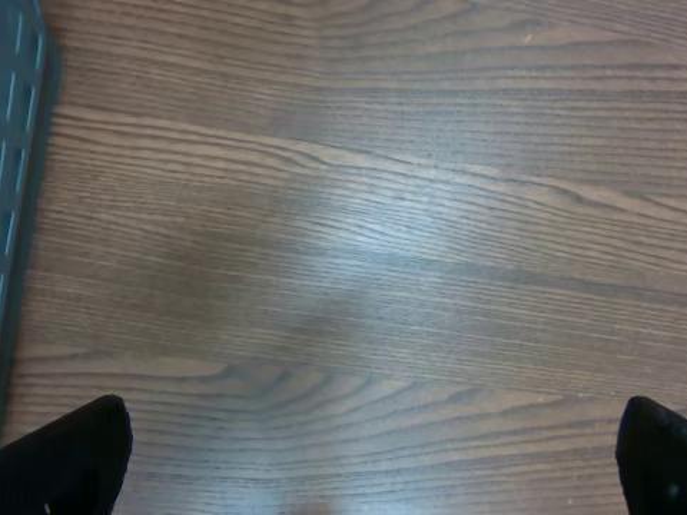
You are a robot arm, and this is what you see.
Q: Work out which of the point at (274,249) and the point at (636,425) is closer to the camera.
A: The point at (636,425).
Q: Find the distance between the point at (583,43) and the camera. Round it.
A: 35 cm.
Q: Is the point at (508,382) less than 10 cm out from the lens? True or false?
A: False.
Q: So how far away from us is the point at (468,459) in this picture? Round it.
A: 34 cm.
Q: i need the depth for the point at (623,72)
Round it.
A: 35 cm.
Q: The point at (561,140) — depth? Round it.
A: 35 cm.
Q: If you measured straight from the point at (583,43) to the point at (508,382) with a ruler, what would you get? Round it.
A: 27 cm.
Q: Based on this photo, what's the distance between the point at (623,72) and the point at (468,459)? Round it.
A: 32 cm.
